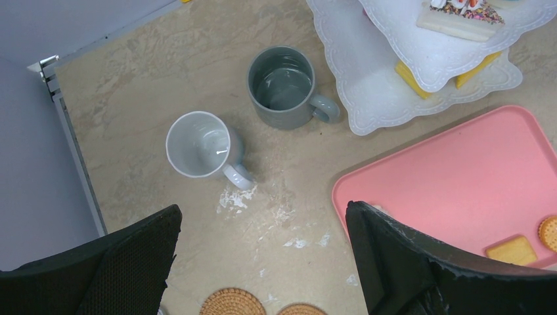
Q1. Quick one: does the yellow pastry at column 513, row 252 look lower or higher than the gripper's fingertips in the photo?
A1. lower

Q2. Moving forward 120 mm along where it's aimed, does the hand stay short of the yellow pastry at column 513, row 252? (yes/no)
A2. no

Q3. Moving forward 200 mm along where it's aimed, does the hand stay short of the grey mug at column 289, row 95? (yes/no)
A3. yes

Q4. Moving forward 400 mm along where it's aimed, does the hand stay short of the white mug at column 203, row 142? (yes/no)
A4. no

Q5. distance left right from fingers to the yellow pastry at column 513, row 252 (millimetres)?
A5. right: 322 mm

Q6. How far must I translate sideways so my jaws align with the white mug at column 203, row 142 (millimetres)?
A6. left: 116 mm

